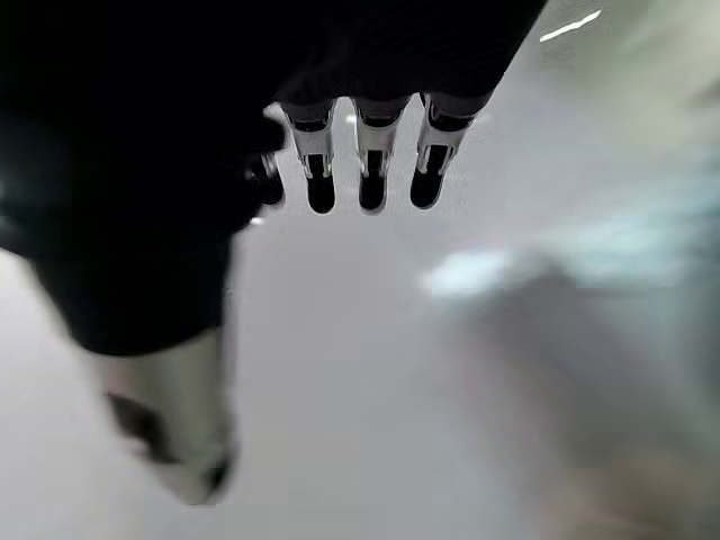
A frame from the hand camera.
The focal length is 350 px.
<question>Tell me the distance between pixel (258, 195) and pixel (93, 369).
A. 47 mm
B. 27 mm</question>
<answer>A.</answer>
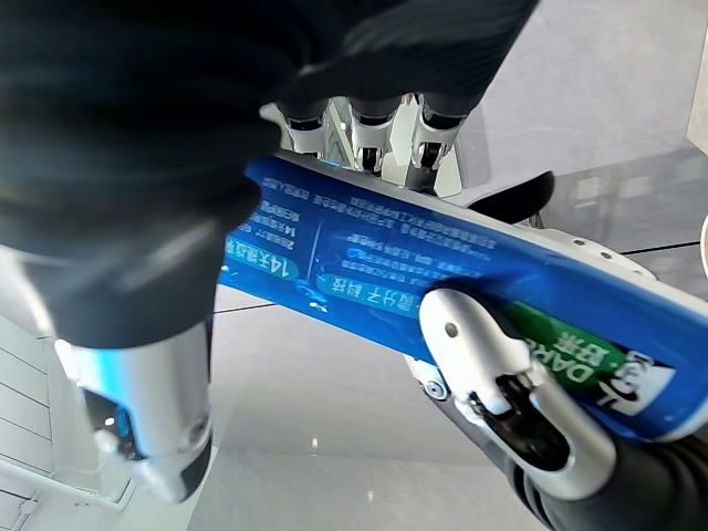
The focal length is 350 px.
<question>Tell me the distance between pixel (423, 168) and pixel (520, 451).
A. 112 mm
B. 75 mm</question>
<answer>A.</answer>
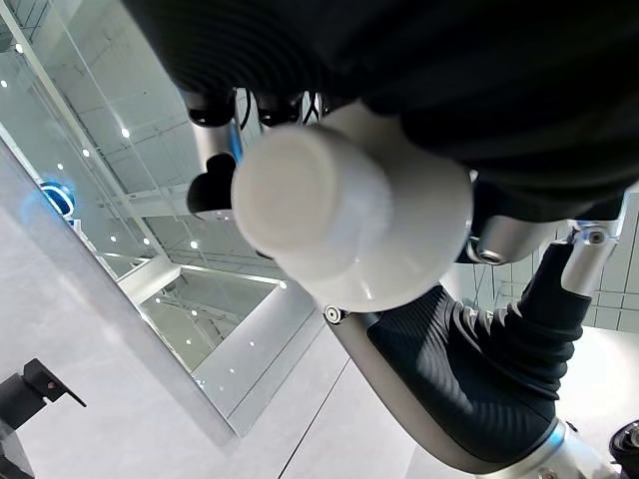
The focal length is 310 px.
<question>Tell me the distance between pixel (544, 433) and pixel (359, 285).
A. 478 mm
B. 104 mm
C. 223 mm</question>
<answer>B.</answer>
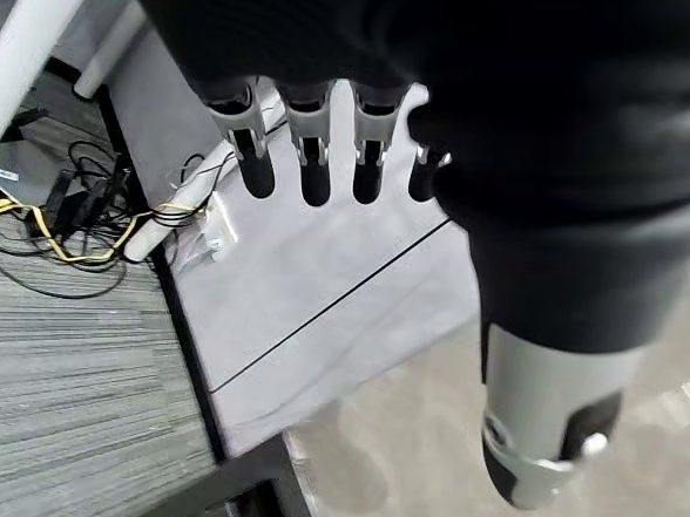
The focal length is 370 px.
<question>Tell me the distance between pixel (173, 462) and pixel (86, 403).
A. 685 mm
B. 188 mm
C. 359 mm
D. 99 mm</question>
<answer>B.</answer>
